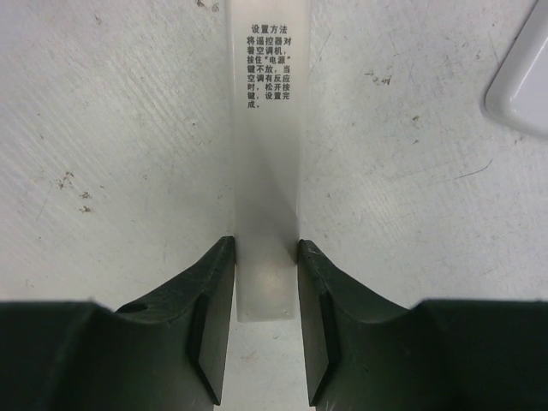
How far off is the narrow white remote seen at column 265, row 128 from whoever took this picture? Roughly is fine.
13 cm
